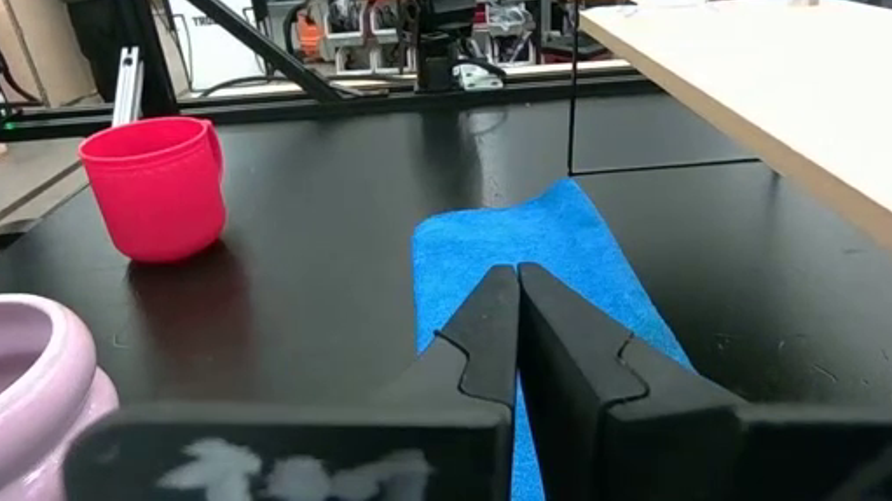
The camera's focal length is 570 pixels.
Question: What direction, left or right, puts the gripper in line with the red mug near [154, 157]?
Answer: Left.

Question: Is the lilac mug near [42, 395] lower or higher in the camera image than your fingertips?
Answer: Lower.

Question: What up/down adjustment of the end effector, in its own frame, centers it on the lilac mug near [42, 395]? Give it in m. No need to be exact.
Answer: Down 0.06 metres.

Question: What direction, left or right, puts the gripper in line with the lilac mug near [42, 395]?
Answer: Left.

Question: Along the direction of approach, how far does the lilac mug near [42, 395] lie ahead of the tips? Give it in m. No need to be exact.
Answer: Around 0.04 metres.

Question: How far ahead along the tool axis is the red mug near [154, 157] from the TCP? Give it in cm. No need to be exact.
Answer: Around 27 centimetres.

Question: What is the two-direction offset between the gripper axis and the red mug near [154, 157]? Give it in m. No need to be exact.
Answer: Left 0.22 metres, down 0.06 metres.

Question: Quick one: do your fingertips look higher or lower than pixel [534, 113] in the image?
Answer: Lower.

